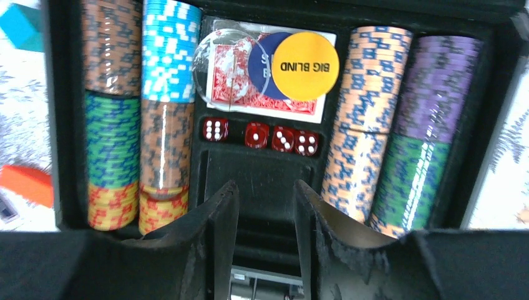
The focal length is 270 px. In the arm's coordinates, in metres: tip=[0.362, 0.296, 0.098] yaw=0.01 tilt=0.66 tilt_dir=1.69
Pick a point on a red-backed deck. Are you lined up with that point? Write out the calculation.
Red-backed deck: at (215, 94)
Going straight down, the gripper lands at: (275, 154)
Gap right in the picture ~ -0.045 m
Gap up in the picture ~ 0.049 m
Picture right, in the arm's axes = (cos(yaw), sin(yaw)) = (cos(0.01), sin(0.01)) = (1.000, 0.010)
Picture up, in the arm's axes = (-sin(yaw), cos(yaw)) = (-0.010, 1.000)
Move = gap right * picture right + gap up * picture up = -0.045 * (1.000, 0.010) + 0.049 * (-0.010, 1.000) = (-0.045, 0.049) m
Target = tip + move = (0.362, 0.296) + (-0.045, 0.049) = (0.317, 0.345) m
Distance to move = sqrt((-0.045)**2 + 0.049**2) = 0.067 m
Lined up (within 0.02 m)? 0.067 >= 0.02, so no
